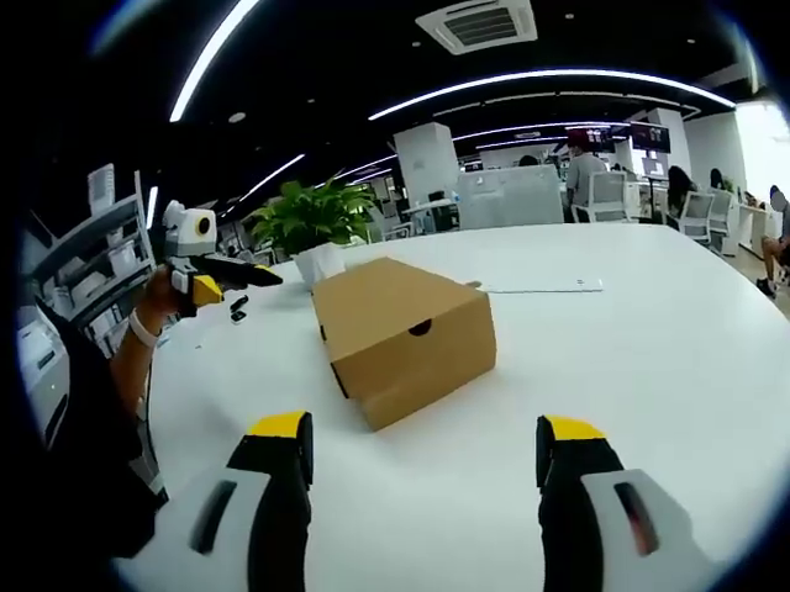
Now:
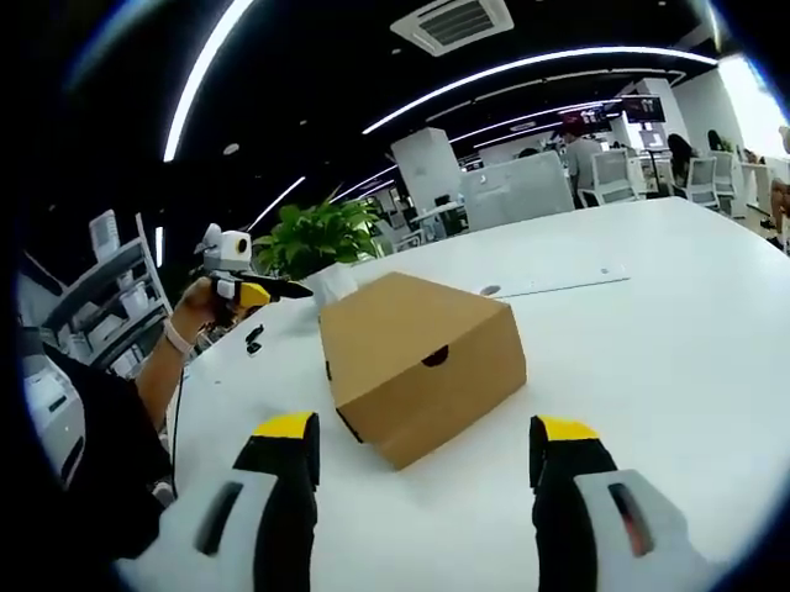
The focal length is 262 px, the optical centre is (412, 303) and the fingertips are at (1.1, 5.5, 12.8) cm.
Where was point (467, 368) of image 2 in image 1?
[446, 342]
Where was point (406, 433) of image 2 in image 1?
[388, 394]
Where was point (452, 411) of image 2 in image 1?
[430, 380]
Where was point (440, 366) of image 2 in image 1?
[423, 337]
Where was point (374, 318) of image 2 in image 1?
[366, 294]
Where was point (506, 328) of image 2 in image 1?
[482, 313]
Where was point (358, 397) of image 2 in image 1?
[351, 354]
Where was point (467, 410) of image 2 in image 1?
[442, 381]
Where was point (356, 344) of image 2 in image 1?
[348, 314]
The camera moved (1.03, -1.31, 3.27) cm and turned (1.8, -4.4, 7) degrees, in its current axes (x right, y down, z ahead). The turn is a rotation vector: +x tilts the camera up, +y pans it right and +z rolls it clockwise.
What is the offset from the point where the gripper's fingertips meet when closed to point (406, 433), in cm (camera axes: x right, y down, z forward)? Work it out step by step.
Same point in image 1: (388, 394)
Lens distortion: too large to triangulate
Depth by eye: about 19.0 cm
Right of the camera: about -0.5 cm
Down from the camera: about 10.4 cm
From the fingertips = (right, down, depth) - fingertips = (-0.5, 10.4, 19.0) - (1.1, 5.5, 12.8) = (-1.6, 4.9, 6.2) cm
If I closed now, would that point be between the fingertips? no
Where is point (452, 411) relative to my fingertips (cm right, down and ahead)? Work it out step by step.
Same point in image 1: (430, 380)
Lens distortion: too large to triangulate
Depth by eye: about 20.4 cm
Right of the camera: about 3.3 cm
Down from the camera: about 9.1 cm
From the fingertips = (right, down, depth) - fingertips = (3.3, 9.1, 20.4) - (1.1, 5.5, 12.8) = (2.2, 3.6, 7.6) cm
If I closed now, would that point be between the fingertips? no
